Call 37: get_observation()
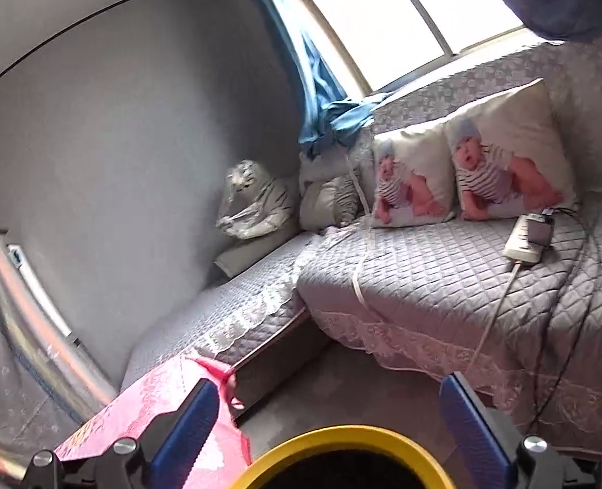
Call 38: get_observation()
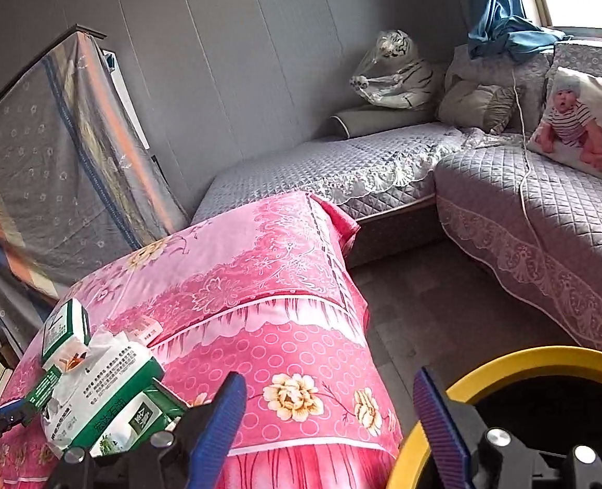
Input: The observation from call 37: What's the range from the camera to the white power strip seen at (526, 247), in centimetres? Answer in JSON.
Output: {"value_cm": 52.5}
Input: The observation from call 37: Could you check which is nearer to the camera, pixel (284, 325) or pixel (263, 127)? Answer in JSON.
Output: {"value": "pixel (284, 325)"}
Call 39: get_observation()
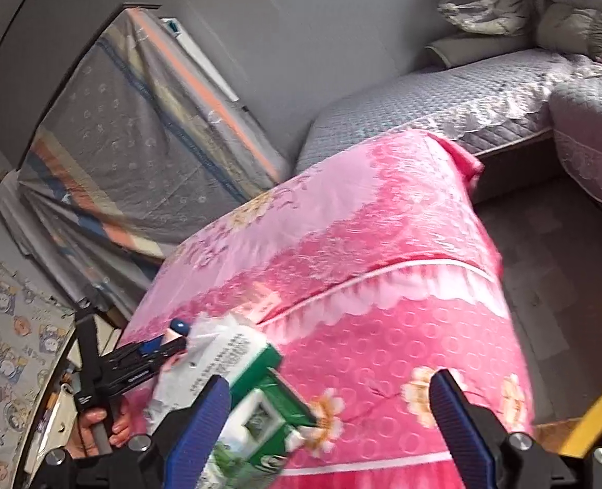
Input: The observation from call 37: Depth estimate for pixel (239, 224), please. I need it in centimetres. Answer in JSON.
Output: {"value_cm": 197.6}
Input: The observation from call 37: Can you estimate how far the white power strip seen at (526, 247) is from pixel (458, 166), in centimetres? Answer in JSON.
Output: {"value_cm": 44.8}
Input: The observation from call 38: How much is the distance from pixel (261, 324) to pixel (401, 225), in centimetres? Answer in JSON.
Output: {"value_cm": 96.9}
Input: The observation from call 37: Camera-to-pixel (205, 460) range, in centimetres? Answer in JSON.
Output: {"value_cm": 41.5}
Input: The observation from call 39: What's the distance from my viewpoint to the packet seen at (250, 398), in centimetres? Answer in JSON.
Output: {"value_cm": 23.7}
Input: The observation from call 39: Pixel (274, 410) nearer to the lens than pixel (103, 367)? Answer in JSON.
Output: {"value": true}
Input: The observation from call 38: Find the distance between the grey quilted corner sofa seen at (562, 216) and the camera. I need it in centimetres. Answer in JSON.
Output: {"value_cm": 52.4}
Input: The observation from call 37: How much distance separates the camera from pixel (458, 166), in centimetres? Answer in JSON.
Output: {"value_cm": 89.5}
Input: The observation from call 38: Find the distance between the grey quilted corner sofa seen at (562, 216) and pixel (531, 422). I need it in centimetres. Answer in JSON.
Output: {"value_cm": 53.2}
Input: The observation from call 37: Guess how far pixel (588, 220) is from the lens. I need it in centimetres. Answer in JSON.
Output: {"value_cm": 51.0}
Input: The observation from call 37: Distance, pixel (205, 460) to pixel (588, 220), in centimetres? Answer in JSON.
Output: {"value_cm": 92.2}
